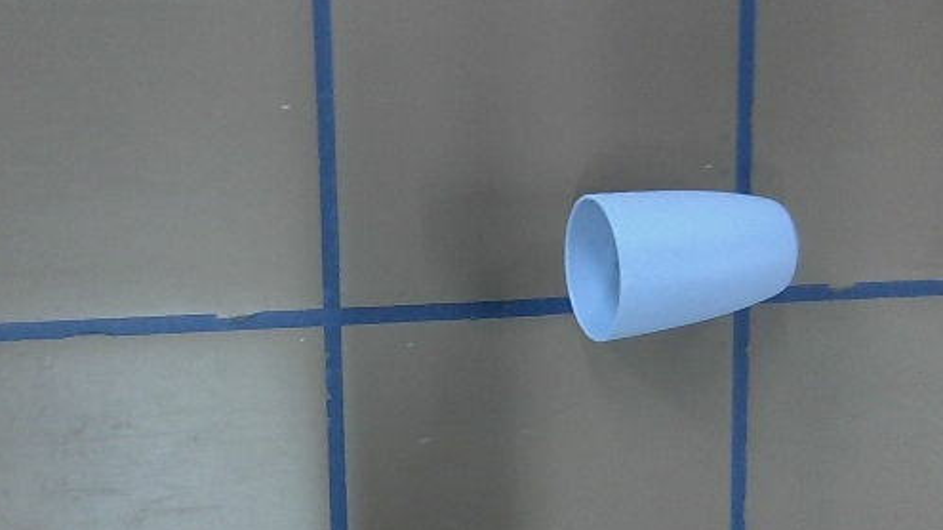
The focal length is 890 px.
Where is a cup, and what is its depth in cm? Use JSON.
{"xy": [658, 260], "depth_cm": 44.3}
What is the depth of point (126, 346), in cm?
49.4
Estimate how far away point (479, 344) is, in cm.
51.5
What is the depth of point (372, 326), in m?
0.51
